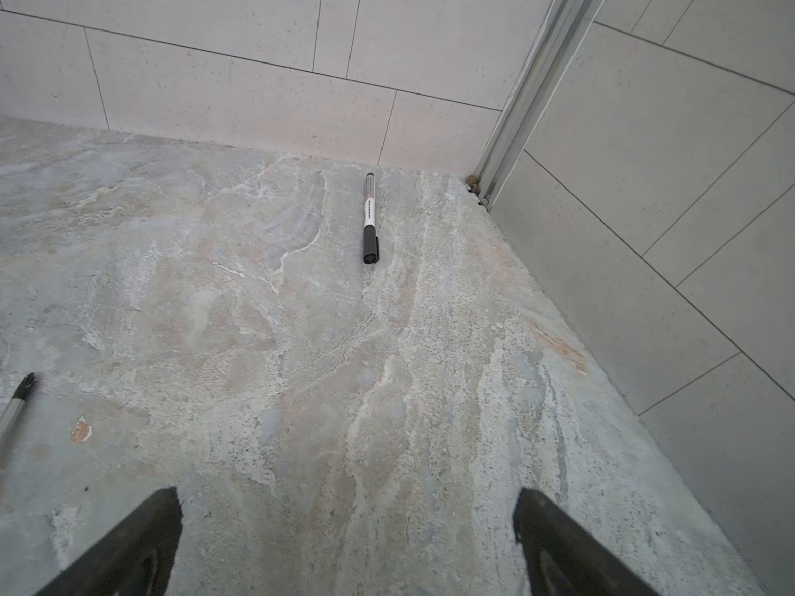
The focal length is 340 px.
### Is the separation between the marker at <370, 241> and the tool tip below 0.11 m? Reply YES or NO.
NO

